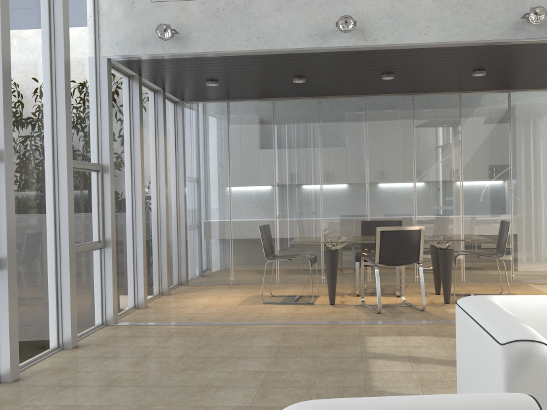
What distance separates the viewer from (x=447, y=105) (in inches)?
323

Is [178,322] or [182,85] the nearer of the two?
[178,322]

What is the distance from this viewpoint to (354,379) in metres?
3.94

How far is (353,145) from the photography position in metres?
8.37

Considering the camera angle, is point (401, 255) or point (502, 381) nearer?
point (502, 381)

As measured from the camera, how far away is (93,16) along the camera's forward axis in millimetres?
5885

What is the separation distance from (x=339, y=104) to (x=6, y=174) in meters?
5.23

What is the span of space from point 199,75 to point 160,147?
1.33 meters

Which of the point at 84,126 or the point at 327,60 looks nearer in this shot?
the point at 84,126

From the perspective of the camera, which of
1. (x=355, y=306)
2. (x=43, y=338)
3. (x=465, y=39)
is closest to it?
(x=43, y=338)

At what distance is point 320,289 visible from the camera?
26.0 feet

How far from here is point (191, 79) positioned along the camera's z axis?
7.04m

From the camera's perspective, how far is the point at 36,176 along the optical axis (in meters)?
4.74

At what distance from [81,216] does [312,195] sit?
374 centimetres

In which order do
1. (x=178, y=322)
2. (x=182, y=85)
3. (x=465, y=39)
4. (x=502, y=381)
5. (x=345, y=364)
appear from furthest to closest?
(x=182, y=85) > (x=178, y=322) > (x=465, y=39) > (x=345, y=364) > (x=502, y=381)

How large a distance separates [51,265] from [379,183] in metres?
4.86

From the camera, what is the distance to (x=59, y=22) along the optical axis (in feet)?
16.4

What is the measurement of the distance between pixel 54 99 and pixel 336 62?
2.89m

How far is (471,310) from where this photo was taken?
2.68 m

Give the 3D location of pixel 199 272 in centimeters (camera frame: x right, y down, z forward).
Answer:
(-109, 99, 866)

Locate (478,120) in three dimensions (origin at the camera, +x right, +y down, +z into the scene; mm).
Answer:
(2903, -1192, 8151)

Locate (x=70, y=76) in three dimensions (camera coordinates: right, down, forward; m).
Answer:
(-1.75, -1.10, 5.10)

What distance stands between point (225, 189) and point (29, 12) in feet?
13.9
